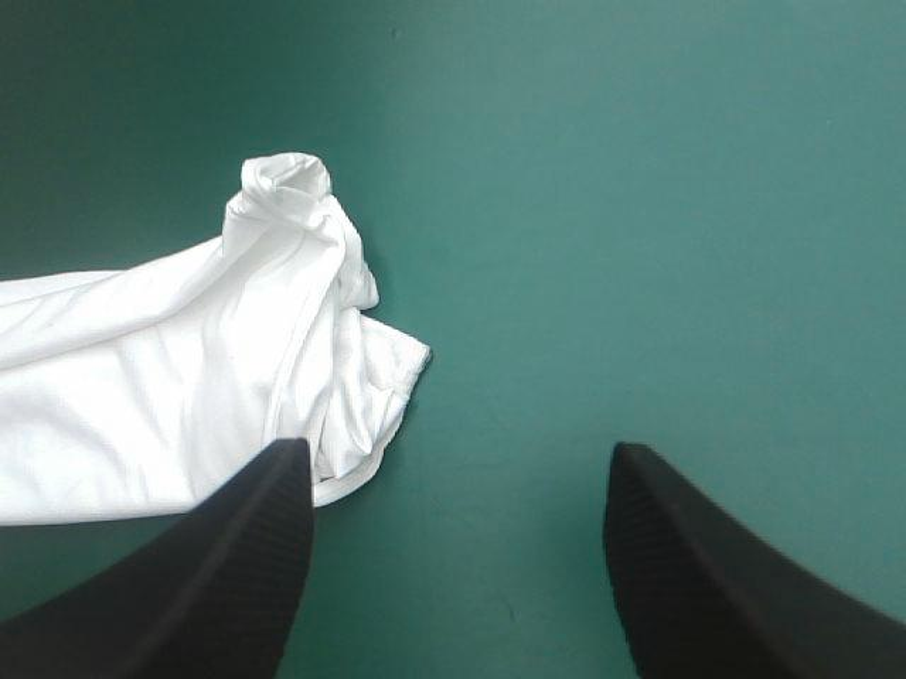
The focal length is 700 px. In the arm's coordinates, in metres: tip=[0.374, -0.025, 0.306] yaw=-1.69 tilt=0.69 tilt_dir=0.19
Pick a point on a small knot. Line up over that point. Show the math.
Small knot: pixel (292, 186)
Spot straight below the gripper: (564, 506)
Offset right in the picture ≈ -0.126 m
Offset up in the picture ≈ 0.151 m
Picture right, in the arm's axes = (cos(yaw), sin(yaw)) = (cos(-1.69), sin(-1.69)) = (-0.119, -0.993)
Picture up, in the arm's axes = (-sin(yaw), cos(yaw)) = (0.993, -0.119)
Move = offset right × picture right + offset up × picture up = -0.126 × (-0.119, -0.993) + 0.151 × (0.993, -0.119) = (0.165, 0.107) m
Goal = tip + move = (0.374, -0.025) + (0.165, 0.107) = (0.539, 0.082) m
Length of the move = √(0.165² + 0.107²) = 0.197 m
Lined up already (within 0.02 m)? 0.197 ≥ 0.02, so no
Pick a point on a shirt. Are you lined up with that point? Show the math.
Shirt: pixel (170, 381)
Spot straight below the gripper: (564, 506)
Offset right in the picture ≈ -0.210 m
Offset up in the picture ≈ 0.062 m
Picture right, in the arm's axes = (cos(yaw), sin(yaw)) = (cos(-1.69), sin(-1.69)) = (-0.119, -0.993)
Picture up, in the arm's axes = (-sin(yaw), cos(yaw)) = (0.993, -0.119)
Move = offset right × picture right + offset up × picture up = -0.210 × (-0.119, -0.993) + 0.062 × (0.993, -0.119) = (0.087, 0.201) m
Goal = tip + move = (0.374, -0.025) + (0.087, 0.201) = (0.461, 0.176) m
Length of the move = √(0.087² + 0.201²) = 0.219 m
Lined up (within 0.02 m)? 0.219 ≥ 0.02, so no
